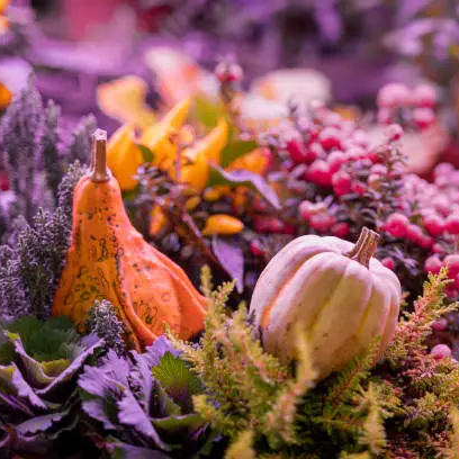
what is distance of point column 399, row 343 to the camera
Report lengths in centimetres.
It's roughly 45.8 centimetres from the lens.
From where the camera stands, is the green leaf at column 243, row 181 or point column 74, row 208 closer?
That would be point column 74, row 208.
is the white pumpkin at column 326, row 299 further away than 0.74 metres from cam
No.
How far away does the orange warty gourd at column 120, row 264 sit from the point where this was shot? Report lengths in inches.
19.1 inches, roughly.
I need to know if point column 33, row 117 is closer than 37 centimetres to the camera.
No.
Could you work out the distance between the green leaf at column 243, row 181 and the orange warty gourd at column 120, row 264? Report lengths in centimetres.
Close to 10.3 centimetres.
